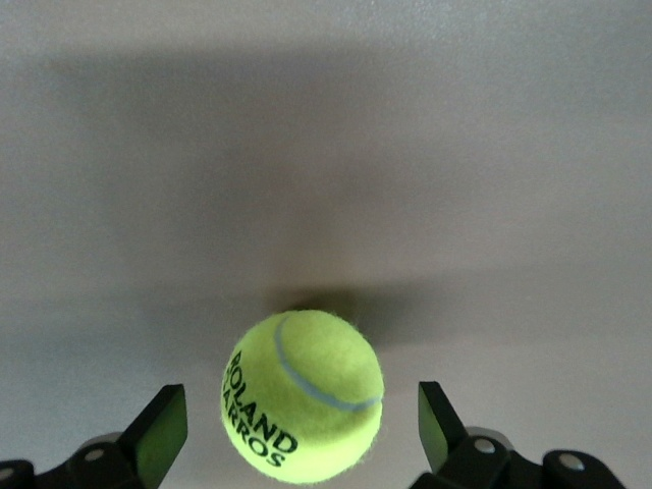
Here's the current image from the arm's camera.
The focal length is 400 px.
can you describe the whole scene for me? a fuzzy yellow-green ball with black lettering and a pale curved seam rests on a plain grey surface. two black gripper fingers reach in from the bottom edge, one on each side of it. soft shadows fall across the otherwise empty surface behind the ball.
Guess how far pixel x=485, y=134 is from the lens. 0.15 m.
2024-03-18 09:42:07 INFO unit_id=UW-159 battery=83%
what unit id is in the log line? the unit id is UW-159.
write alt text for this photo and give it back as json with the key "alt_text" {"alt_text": "a yellow-green tennis ball between two black gripper fingers on a plain grey surface"}
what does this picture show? it shows a bright tennis ball sitting between the open fingers of a gripper on a grey surface.
